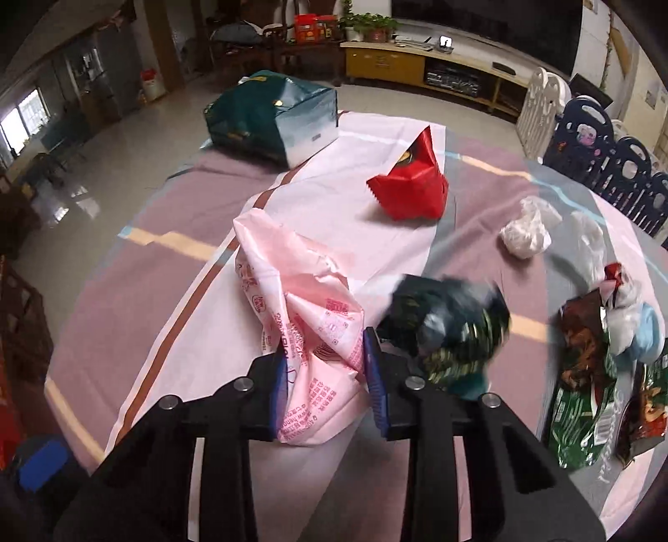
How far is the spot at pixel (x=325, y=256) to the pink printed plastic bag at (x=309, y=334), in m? roughly 0.037 m
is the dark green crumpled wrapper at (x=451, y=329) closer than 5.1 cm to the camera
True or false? false
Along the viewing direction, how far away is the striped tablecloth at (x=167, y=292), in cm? roughly 17.7 cm
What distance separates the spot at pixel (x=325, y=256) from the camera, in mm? roughly 121 mm
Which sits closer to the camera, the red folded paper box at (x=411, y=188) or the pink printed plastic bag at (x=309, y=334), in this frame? the pink printed plastic bag
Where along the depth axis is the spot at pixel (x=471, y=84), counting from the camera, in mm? roughly 1356 mm
